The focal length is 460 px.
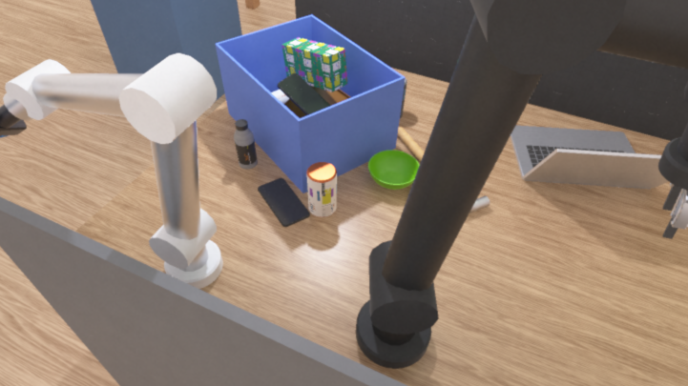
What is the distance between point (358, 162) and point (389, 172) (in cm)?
8.5

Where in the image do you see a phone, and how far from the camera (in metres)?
(302,94), 1.137 metres

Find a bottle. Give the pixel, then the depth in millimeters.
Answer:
(244, 145), 1125 millimeters

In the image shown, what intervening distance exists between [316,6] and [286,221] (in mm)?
876

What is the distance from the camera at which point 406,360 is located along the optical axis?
2.628ft

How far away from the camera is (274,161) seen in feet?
3.933

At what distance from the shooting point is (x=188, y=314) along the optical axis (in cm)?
66.9

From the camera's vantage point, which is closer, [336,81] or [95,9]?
[336,81]

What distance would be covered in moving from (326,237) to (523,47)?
0.710 m

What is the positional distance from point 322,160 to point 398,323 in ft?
1.593

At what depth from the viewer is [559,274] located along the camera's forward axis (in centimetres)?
97.4

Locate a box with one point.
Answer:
(316,63)

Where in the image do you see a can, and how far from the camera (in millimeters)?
(322, 189), 1000 millimeters

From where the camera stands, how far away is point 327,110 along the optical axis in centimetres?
100.0

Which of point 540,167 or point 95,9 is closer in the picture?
point 540,167

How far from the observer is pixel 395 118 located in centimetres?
117.0

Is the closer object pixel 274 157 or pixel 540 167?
pixel 540 167

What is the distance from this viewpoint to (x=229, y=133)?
1.280 m

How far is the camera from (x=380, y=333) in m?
0.809

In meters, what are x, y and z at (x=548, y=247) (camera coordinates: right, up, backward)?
(0.458, -0.122, -1.024)

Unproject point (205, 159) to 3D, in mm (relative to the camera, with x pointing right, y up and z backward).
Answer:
(-363, 88, -1204)
